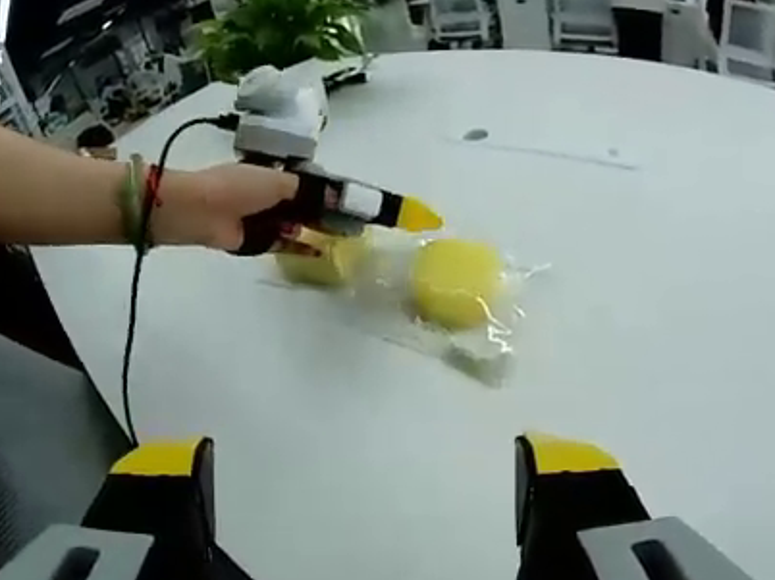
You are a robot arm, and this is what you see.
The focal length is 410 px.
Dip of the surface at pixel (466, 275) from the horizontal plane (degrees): 6
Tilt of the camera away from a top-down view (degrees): 47
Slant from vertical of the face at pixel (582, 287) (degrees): 90
